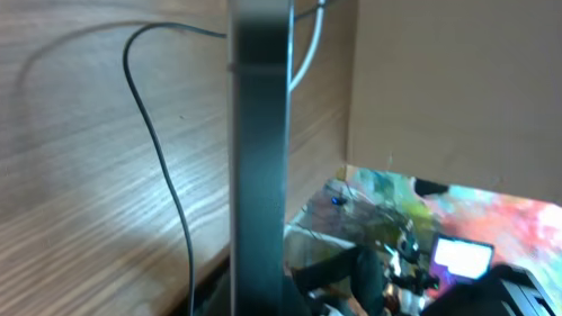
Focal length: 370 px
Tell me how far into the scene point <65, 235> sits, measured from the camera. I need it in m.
Depth: 0.303 meters.
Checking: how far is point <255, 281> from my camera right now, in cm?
It's about 6.3 centimeters away.
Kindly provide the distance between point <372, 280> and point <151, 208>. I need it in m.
approx 1.601 meters
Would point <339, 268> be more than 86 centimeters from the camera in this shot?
yes
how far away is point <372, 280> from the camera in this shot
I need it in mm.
It's 1779 millimeters away.
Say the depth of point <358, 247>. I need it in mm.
Estimated at 1860 millimeters.
